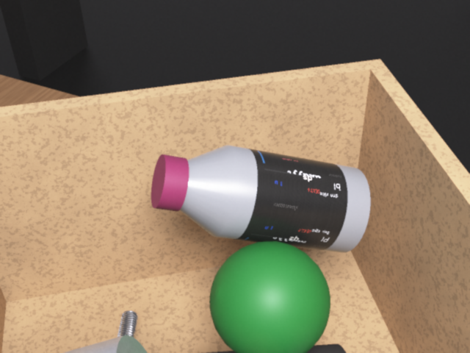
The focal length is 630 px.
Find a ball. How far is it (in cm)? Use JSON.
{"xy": [269, 300], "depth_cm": 31.9}
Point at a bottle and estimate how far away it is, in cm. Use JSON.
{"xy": [266, 197], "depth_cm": 34.0}
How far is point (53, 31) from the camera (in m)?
2.08
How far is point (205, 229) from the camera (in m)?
0.35
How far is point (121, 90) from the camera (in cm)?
203.8
